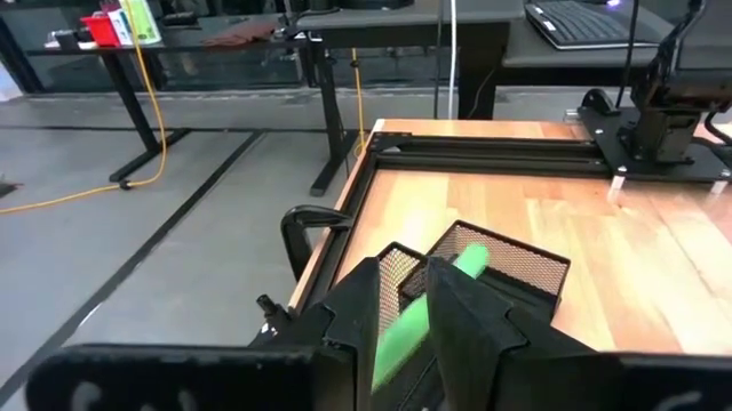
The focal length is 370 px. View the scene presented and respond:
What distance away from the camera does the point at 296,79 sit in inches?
130.30

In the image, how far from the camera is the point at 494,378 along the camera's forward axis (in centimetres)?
6.0

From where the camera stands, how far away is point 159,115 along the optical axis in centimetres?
286.3

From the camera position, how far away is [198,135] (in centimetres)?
270.1

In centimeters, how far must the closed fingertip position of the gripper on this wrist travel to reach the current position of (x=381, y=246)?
29.3

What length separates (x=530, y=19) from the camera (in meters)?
0.89

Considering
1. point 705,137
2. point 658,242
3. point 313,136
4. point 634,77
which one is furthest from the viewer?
point 313,136

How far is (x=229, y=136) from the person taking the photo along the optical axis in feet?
8.66

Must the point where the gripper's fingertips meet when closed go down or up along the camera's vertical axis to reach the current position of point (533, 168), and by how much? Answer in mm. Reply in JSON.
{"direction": "up", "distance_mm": 73}

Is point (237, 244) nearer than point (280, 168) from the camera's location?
Yes

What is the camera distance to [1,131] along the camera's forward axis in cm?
305.1

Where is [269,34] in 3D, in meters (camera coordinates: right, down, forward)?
(-0.439, -0.767, 1.617)

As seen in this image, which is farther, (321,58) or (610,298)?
(321,58)

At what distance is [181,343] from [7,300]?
2.837 ft

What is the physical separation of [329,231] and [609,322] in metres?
0.27

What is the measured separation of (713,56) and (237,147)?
97.35 inches

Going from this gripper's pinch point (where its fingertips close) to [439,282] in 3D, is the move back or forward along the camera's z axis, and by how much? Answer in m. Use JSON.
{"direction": "back", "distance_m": 0.022}

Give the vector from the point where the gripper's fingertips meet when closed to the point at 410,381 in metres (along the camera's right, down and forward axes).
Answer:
(0.018, 0.101, 0.145)

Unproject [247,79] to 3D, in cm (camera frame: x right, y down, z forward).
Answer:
(-110.6, -118.2, 335.1)

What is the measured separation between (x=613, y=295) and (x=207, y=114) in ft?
10.57

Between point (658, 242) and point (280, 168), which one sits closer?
point (658, 242)

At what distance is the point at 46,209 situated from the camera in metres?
2.05

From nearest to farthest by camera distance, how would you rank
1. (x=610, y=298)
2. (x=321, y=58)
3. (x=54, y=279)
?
1. (x=610, y=298)
2. (x=321, y=58)
3. (x=54, y=279)

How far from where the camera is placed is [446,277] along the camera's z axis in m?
0.09

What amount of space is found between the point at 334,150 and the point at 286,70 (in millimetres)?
1614

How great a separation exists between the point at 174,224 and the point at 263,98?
171.8 cm

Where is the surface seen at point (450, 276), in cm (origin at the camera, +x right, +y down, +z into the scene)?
(1.9, 1.6, 8.8)
